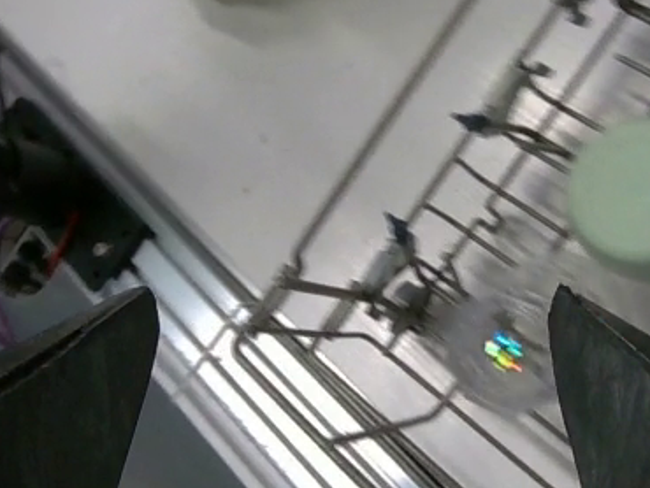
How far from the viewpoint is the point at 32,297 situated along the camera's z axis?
59.6 centimetres

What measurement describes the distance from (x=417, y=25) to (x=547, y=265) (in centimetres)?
18.7

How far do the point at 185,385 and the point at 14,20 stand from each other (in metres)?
0.40

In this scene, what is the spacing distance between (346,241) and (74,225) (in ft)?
0.79

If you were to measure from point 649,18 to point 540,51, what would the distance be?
6.8 centimetres

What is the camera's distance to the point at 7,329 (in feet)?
1.98

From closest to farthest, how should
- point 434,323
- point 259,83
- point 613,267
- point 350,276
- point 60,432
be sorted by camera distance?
1. point 60,432
2. point 613,267
3. point 434,323
4. point 350,276
5. point 259,83

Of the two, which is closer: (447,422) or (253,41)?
(447,422)

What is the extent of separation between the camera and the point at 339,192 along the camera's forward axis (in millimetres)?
472

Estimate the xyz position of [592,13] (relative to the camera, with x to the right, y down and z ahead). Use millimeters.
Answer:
(163, -141, 405)

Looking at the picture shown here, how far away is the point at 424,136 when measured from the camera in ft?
1.47

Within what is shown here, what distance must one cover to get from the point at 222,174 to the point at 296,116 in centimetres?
7.3

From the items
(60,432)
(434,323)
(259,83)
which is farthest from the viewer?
(259,83)

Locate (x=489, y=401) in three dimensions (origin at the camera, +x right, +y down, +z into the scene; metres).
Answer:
(0.062, 0.059, 0.257)

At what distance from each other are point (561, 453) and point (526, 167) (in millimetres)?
168

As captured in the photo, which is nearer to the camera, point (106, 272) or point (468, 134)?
point (468, 134)

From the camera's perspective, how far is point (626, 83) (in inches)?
15.37

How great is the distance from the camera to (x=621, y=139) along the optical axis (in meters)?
0.25

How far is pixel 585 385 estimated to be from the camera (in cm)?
12.1

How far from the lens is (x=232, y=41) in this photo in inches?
21.13

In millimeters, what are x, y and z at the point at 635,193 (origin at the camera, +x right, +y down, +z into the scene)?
(112, -18, 242)

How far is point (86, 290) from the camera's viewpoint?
0.57 metres

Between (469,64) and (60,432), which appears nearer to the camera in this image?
(60,432)
